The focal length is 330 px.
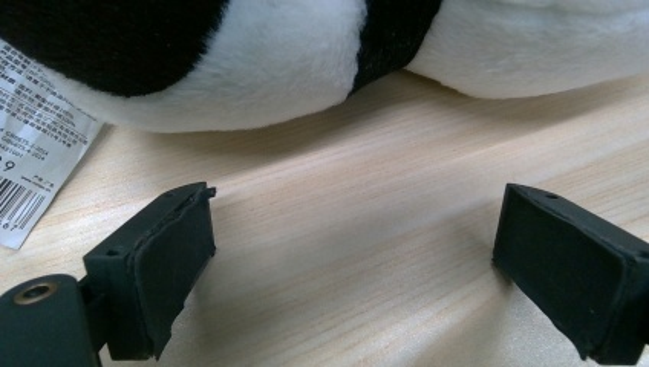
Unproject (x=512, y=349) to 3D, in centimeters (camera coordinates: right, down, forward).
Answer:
(5.1, 4.5, 8.9)

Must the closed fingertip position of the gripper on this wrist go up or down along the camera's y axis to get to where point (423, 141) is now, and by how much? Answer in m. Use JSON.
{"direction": "up", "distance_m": 0.023}

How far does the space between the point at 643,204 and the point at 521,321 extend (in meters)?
0.064

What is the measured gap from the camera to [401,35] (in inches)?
3.31

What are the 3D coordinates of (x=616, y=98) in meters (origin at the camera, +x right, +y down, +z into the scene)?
(0.119, -0.035, 0.135)

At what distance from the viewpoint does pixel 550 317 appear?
0.072 meters

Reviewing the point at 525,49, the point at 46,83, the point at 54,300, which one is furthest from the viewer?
the point at 46,83

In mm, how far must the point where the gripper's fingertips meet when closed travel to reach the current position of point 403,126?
39

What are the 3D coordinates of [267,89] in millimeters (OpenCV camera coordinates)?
(-13, -21, 76)

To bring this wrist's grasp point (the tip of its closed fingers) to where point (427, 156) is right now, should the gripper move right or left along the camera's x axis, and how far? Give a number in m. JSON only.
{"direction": "right", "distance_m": 0.028}

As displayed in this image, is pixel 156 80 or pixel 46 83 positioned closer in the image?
pixel 156 80

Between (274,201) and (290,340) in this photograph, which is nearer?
(290,340)

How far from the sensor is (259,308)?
0.095 m

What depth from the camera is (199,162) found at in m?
0.119

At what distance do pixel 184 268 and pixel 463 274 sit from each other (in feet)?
0.255

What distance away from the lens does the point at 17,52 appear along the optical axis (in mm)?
101

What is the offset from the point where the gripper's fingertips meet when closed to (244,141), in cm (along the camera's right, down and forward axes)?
(-4.0, -2.3, 1.0)

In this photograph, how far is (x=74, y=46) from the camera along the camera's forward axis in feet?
0.198

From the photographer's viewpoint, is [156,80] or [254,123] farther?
[254,123]

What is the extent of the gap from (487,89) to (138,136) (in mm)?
124

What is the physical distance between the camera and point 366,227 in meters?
0.107

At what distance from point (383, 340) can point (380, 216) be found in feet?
0.122

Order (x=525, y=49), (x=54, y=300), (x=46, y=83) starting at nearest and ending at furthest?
(x=54, y=300)
(x=525, y=49)
(x=46, y=83)

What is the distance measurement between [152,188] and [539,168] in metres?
0.136

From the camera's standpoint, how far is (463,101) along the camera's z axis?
13.5 cm

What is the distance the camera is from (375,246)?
0.340 ft

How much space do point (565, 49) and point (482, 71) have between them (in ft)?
0.065
